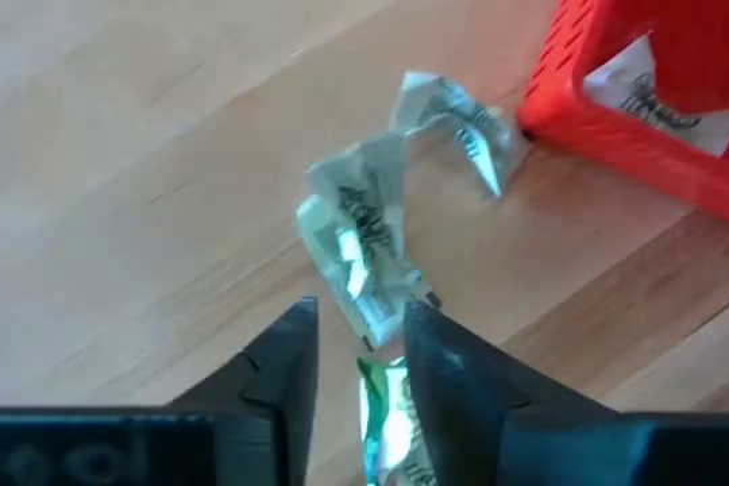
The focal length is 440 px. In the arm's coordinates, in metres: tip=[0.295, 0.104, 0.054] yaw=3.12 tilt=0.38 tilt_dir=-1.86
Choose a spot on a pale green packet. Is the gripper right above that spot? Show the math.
Pale green packet: pixel (397, 465)
Going straight down, the gripper lands at: (340, 301)
Offset right in the picture ≈ 0.020 m
Offset up in the picture ≈ -0.059 m
Picture right, in the arm's axes = (cos(yaw), sin(yaw)) = (cos(3.12), sin(3.12)) = (-1.000, 0.022)
Picture up, in the arm's axes = (-sin(yaw), cos(yaw)) = (-0.022, -1.000)
Move = offset right × picture right + offset up × picture up = 0.020 × (-1.000, 0.022) + (-0.059) × (-0.022, -1.000) = (-0.019, 0.059) m
New position = tip + move = (0.295, 0.104) + (-0.019, 0.059) = (0.276, 0.163) m
Distance to move = √((-0.019)² + 0.059²) = 0.062 m
Lined up (within 0.02 m)? 0.062 ≥ 0.02, so no
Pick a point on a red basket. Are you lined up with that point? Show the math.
Red basket: pixel (704, 31)
Going straight down, the gripper lands at: (340, 301)
Offset right in the picture ≈ 0.143 m
Offset up in the picture ≈ 0.105 m
Picture right, in the arm's axes = (cos(yaw), sin(yaw)) = (cos(3.12), sin(3.12)) = (-1.000, 0.022)
Picture up, in the arm's axes = (-sin(yaw), cos(yaw)) = (-0.022, -1.000)
Move = offset right × picture right + offset up × picture up = 0.143 × (-1.000, 0.022) + 0.105 × (-0.022, -1.000) = (-0.145, -0.102) m
New position = tip + move = (0.295, 0.104) + (-0.145, -0.102) = (0.150, 0.002) m
Distance to move = √((-0.145)² + (-0.102)²) = 0.177 m
Lined up (within 0.02 m)? 0.177 ≥ 0.02, so no
